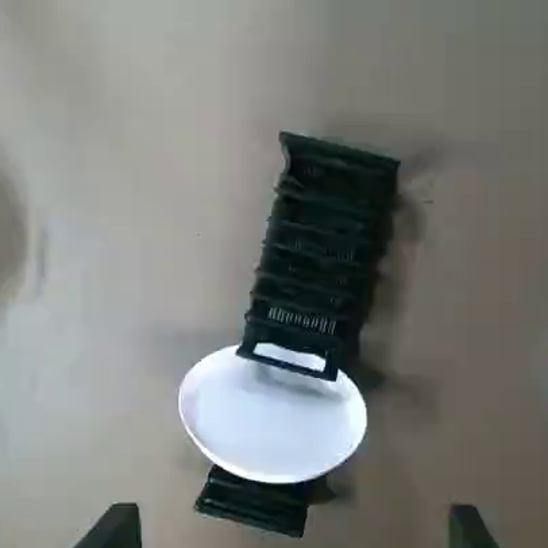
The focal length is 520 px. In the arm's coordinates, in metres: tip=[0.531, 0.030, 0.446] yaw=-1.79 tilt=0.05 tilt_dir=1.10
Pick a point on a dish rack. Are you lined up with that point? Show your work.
Dish rack: at (323, 240)
Going straight down, the gripper lands at: (338, 336)
Gap right in the image ~ -0.015 m
Gap up in the image ~ 0.102 m
Image right, in the arm's axes = (cos(yaw), sin(yaw)) = (cos(-1.79), sin(-1.79)) = (-0.217, -0.976)
Image up, in the arm's axes = (-sin(yaw), cos(yaw)) = (0.976, -0.217)
Move = gap right * image right + gap up * image up = -0.015 * (-0.217, -0.976) + 0.102 * (0.976, -0.217) = (0.103, -0.007) m
Target = tip + move = (0.531, 0.030) + (0.103, -0.007) = (0.634, 0.023) m
Distance to move = sqrt(0.103**2 + (-0.007)**2) = 0.103 m
Lined up (within 0.02 m)? 0.103 >= 0.02, so no
